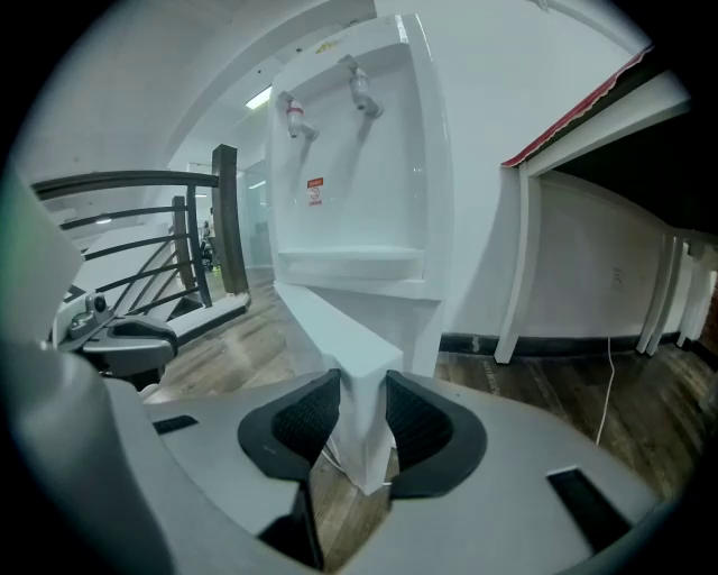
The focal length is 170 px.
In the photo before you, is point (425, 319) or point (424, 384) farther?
point (425, 319)

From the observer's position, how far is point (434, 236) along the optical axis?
16.4 cm

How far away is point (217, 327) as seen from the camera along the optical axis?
89.8cm

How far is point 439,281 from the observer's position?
17.5 centimetres

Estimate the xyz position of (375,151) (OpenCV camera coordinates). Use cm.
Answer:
(1.9, -18.2, 18.6)

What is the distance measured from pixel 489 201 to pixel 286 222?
1.984 ft

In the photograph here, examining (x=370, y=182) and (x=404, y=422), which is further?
(x=370, y=182)

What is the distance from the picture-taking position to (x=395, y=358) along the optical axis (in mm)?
109

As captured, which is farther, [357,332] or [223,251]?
[223,251]

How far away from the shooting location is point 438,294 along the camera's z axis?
0.179 meters

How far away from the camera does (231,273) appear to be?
1.092 metres

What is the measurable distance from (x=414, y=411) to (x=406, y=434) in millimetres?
20

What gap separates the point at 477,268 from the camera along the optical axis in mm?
517

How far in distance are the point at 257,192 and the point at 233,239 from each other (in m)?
2.697

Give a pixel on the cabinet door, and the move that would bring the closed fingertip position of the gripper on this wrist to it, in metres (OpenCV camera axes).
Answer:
(338, 338), offset (-0.010, -0.016, 0.019)

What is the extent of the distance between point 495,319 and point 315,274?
659mm

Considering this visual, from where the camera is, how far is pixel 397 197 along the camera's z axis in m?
0.192

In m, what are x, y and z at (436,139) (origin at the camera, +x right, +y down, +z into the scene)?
(0.079, -0.155, 0.133)

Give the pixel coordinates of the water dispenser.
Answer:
(359, 170)
